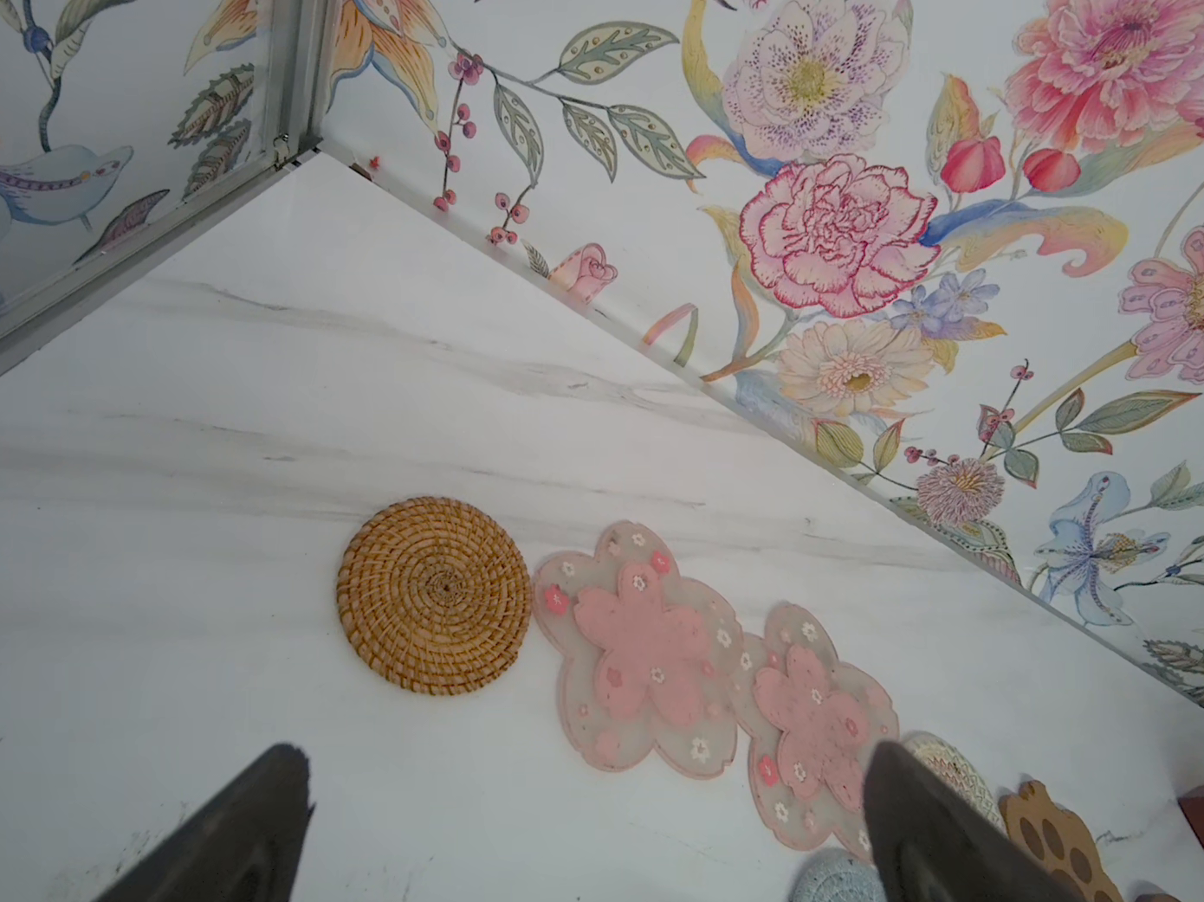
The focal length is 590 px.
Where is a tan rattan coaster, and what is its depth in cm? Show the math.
Location: (430, 583)
Endpoints: (433, 498), (433, 693)
Span in the image = 693 − 498 = 195 px
Real span ≈ 10.4 cm
Depth = focal length × real span / span in the image = 590 × 10.4 / 195 = 31.5 cm
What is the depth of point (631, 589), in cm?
38.7
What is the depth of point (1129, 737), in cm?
57.5
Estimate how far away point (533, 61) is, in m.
0.455
